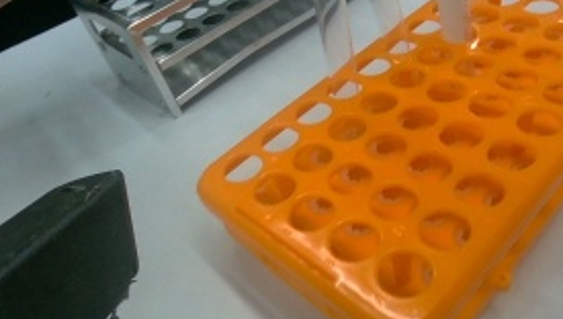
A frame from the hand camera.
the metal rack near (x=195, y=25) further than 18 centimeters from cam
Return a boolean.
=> True
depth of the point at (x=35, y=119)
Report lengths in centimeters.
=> 39.1
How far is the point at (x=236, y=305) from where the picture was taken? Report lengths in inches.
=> 8.1
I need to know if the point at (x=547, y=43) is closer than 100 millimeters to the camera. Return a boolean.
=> False
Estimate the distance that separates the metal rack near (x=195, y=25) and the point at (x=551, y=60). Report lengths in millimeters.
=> 239
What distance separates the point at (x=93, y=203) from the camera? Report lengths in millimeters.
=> 79
